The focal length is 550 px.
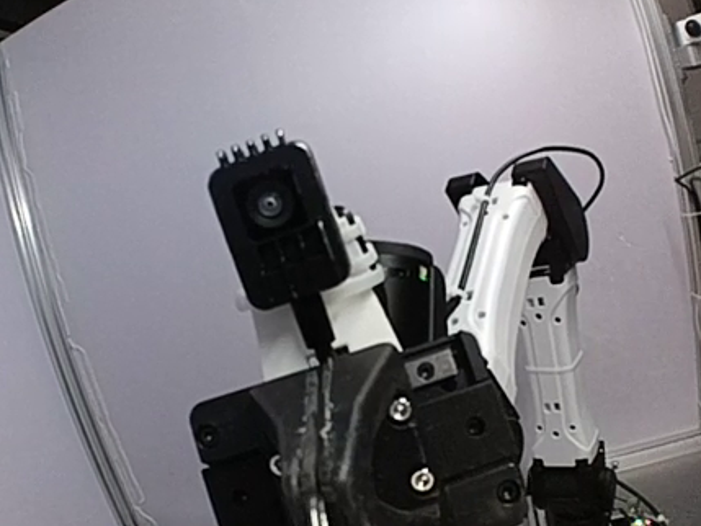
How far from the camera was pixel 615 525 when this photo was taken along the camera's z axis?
56.1cm

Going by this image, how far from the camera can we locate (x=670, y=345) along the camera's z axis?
2.269 ft

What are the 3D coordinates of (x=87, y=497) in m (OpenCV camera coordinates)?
(-0.472, 0.411, 0.841)

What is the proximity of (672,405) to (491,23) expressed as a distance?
0.604 meters

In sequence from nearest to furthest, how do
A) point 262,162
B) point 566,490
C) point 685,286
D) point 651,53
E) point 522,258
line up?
point 262,162 → point 522,258 → point 566,490 → point 651,53 → point 685,286

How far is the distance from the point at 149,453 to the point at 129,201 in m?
0.437

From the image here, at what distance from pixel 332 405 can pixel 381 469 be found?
3.3 cm

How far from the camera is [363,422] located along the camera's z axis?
11.5 cm

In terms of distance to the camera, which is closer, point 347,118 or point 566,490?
point 566,490

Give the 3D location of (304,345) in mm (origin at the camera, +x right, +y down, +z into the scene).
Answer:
(-16, 28, 184)

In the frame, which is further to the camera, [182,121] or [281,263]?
[182,121]

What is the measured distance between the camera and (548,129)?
0.687 m

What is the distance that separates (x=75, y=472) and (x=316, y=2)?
857mm

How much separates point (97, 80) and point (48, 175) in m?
0.185

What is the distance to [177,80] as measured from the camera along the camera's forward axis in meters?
0.774

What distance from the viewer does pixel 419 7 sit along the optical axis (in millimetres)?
694

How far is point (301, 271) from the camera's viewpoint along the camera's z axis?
0.569 feet

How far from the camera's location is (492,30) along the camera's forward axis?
0.681m

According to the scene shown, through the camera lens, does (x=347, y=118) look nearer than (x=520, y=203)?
No

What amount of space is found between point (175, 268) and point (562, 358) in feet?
1.912

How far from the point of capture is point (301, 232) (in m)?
0.173

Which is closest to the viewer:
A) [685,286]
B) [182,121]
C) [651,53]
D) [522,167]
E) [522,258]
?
[522,258]

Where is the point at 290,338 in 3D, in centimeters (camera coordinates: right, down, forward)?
(-2.1, 2.6, 18.5)
